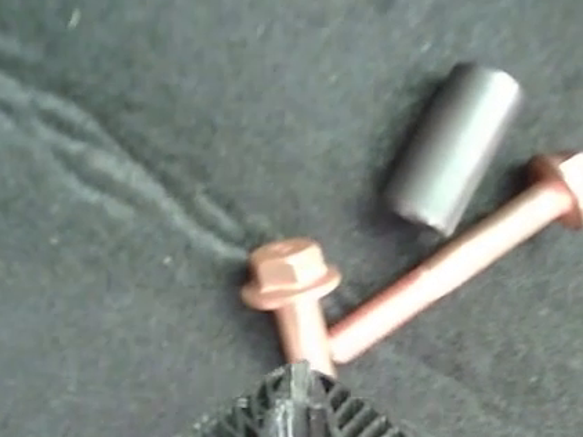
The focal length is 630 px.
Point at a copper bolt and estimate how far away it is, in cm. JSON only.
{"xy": [293, 280], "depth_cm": 12.8}
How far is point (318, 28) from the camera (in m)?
0.132
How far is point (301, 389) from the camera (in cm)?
12.0
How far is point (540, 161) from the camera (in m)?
0.146
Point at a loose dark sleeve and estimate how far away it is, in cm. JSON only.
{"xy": [455, 148], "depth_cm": 13.3}
